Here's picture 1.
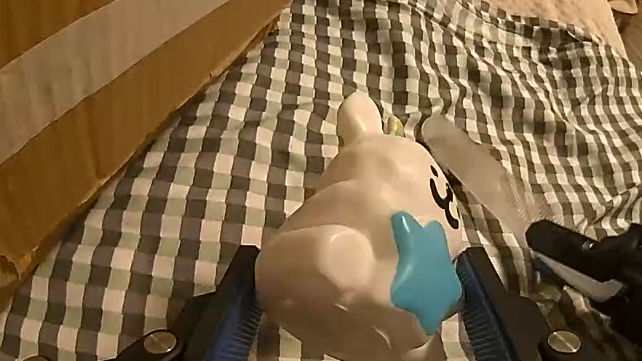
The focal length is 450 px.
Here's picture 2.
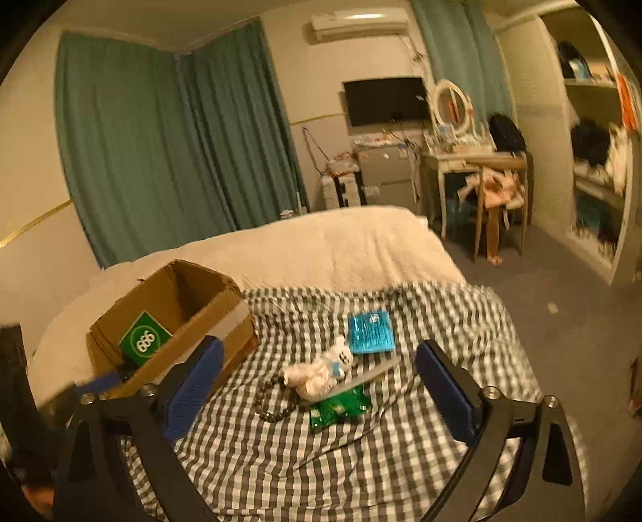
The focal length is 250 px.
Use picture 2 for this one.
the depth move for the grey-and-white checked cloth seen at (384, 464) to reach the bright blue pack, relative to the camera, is farther
